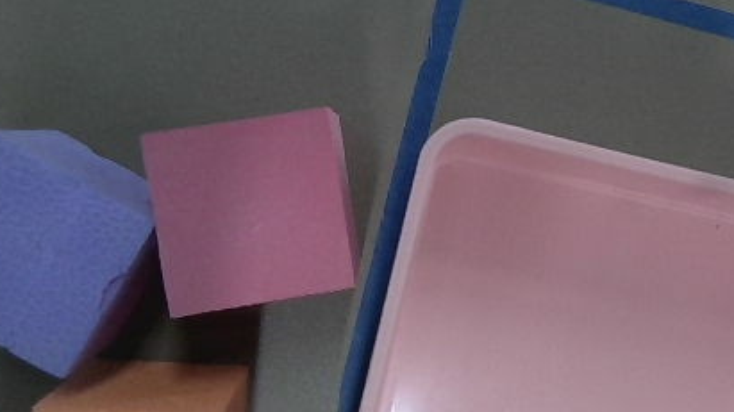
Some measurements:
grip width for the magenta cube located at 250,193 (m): 0.059
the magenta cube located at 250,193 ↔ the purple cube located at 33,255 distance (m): 0.069
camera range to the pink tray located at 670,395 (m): 0.337
